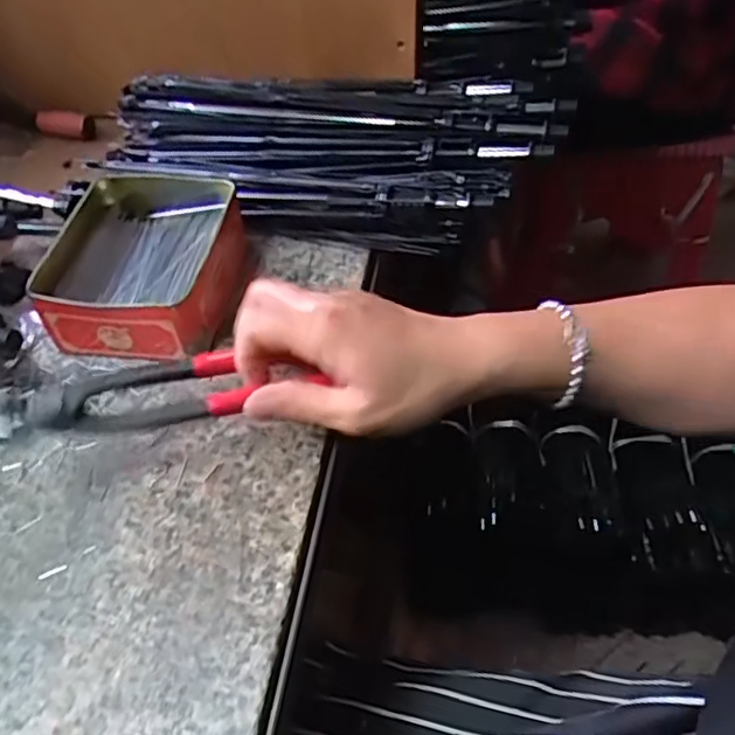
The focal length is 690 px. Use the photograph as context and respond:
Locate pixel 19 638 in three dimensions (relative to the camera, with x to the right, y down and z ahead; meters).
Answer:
(-0.156, 0.121, 0.307)

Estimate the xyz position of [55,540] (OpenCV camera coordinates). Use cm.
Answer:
(-15.3, 8.5, 33.7)

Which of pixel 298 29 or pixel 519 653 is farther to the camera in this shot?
pixel 519 653

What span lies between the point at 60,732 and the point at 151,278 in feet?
0.813

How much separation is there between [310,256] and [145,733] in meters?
0.296

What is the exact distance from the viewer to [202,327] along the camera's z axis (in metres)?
0.396

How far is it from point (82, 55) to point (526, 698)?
639mm

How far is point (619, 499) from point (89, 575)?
0.783 m

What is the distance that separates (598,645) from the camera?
3.403 feet

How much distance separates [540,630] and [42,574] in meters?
0.874

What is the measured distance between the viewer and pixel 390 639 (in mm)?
1025

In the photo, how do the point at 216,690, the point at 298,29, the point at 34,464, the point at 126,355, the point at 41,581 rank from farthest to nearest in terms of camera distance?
the point at 298,29 → the point at 126,355 → the point at 34,464 → the point at 41,581 → the point at 216,690

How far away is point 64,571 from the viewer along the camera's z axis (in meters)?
0.326

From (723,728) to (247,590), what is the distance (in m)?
0.226

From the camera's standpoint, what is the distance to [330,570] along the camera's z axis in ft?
3.295

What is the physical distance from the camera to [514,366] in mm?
336

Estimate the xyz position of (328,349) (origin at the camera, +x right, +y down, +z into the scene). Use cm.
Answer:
(-1.8, -0.8, 32.0)

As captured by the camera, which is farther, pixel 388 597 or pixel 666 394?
pixel 388 597

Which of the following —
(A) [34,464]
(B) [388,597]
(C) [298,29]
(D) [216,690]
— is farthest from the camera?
(B) [388,597]

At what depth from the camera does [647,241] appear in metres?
1.346

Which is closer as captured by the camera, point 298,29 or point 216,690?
point 216,690

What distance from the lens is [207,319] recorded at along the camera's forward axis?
0.401m

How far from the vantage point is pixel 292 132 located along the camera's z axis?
48.2 cm
